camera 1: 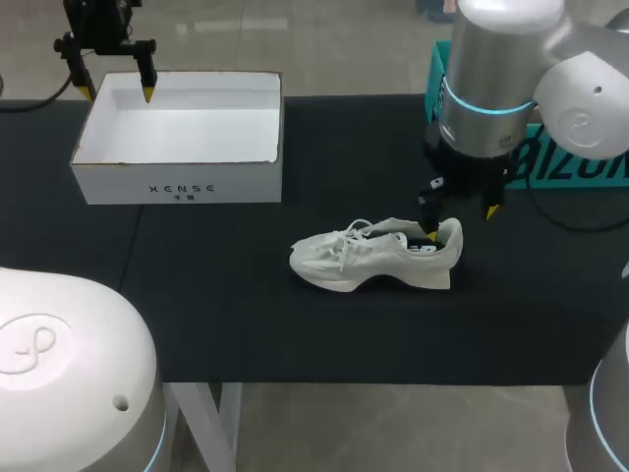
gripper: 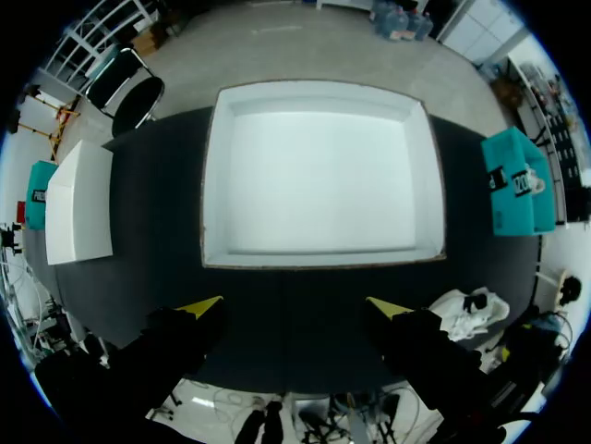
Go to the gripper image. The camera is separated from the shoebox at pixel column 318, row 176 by 35 cm.
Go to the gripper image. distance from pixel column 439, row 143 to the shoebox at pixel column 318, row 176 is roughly 33 cm
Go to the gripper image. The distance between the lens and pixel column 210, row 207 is 26 cm.
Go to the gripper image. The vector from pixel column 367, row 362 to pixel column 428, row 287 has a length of 22 cm.
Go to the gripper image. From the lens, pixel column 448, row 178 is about 35 cm away.
